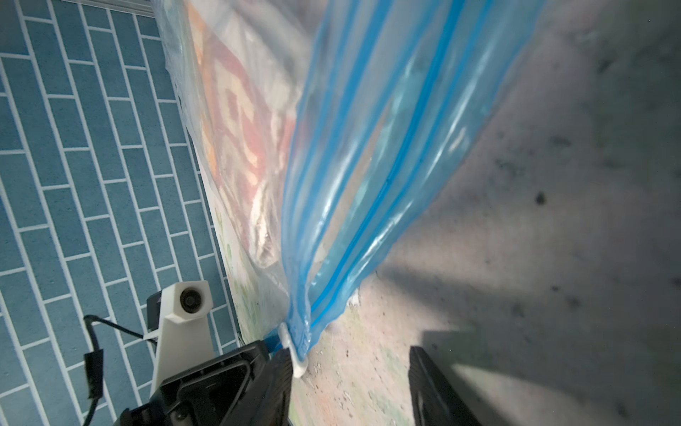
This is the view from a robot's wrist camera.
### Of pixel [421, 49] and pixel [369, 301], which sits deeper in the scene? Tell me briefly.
Looks like pixel [369, 301].

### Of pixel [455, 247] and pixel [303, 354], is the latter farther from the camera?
yes

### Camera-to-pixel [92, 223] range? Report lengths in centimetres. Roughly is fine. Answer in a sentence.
Pixel [92, 223] sits about 46 centimetres away.

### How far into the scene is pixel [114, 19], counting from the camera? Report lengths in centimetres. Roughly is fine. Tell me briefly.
Maybe 49 centimetres.

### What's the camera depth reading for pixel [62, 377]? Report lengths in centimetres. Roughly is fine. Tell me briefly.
Depth: 44 centimetres.

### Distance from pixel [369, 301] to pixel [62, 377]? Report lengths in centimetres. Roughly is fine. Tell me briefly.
Looks like 66 centimetres.

